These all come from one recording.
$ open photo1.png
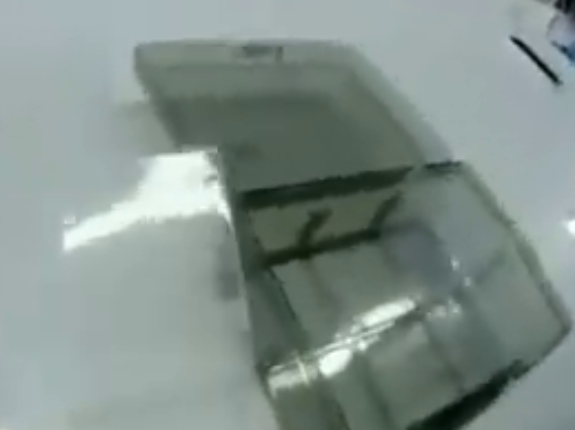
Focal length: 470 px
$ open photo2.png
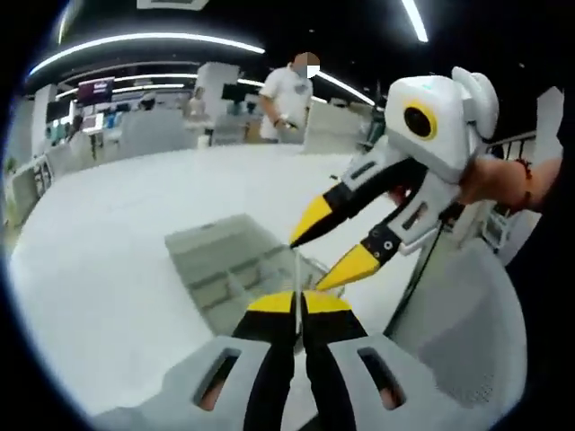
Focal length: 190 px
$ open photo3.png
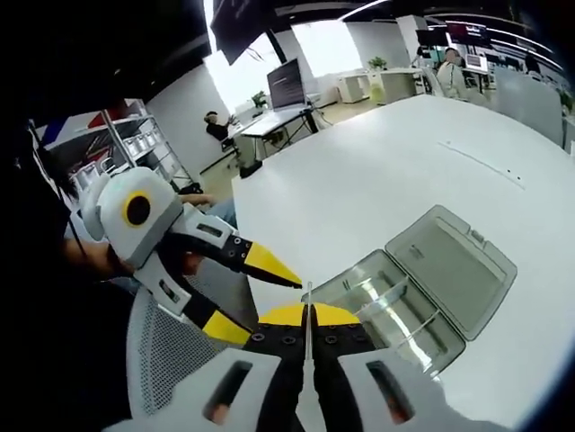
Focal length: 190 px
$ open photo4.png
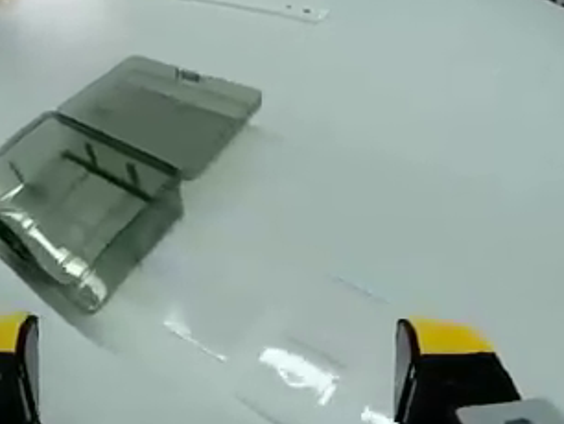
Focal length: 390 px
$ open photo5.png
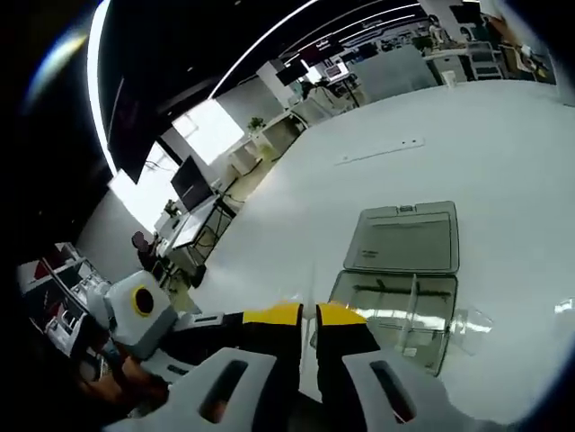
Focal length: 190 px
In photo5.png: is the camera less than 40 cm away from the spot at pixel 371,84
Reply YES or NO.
NO

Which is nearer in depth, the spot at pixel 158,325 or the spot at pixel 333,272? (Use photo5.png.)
spot at pixel 158,325

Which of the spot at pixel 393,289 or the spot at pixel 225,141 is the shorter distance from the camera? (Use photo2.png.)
spot at pixel 393,289

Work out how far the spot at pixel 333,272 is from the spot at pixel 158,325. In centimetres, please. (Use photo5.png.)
28.0

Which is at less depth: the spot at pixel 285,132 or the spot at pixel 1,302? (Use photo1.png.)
spot at pixel 1,302

